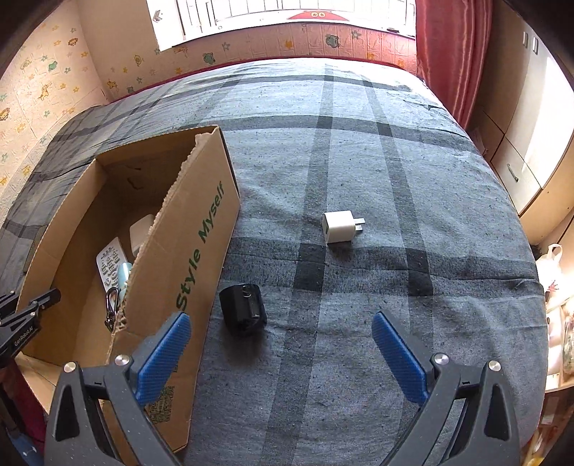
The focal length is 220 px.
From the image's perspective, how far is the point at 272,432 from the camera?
139 millimetres

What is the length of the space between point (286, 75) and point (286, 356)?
72.2cm

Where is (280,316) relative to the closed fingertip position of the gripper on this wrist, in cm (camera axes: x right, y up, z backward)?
(-0.4, -2.5, -6.7)

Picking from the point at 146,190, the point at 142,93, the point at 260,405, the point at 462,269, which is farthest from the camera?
the point at 142,93

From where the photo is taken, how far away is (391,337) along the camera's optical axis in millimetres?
86

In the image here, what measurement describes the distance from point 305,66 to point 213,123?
436mm

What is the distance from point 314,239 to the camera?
23.7 centimetres

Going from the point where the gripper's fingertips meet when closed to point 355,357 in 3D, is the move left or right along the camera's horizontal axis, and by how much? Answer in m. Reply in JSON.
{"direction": "right", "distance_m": 0.061}

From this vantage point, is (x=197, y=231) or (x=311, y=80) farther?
(x=311, y=80)

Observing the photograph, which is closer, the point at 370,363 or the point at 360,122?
the point at 370,363

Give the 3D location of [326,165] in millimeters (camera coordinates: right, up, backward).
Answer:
(62, 119, -296)

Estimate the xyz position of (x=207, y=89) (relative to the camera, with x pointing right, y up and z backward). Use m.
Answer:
(-0.246, 0.523, -0.553)

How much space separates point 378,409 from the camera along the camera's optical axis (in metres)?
0.138

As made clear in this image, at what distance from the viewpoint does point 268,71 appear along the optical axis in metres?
0.560

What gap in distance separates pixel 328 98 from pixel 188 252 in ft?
1.588

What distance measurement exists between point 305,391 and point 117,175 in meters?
0.357

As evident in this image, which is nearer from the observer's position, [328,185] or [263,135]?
[328,185]

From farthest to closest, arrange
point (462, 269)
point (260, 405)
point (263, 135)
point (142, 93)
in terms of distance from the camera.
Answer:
point (142, 93), point (263, 135), point (462, 269), point (260, 405)

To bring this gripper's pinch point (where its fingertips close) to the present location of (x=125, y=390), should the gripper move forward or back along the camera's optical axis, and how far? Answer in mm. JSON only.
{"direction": "back", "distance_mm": 82}

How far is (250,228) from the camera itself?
25.1 centimetres

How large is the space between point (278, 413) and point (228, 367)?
60mm

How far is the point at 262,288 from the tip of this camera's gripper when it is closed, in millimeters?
87

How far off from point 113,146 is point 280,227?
64.4 centimetres

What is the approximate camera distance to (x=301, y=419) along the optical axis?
5.60 inches

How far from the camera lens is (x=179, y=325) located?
0.320 feet

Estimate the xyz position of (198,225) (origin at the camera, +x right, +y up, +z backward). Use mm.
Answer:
(-70, 19, -171)

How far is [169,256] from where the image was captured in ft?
0.443
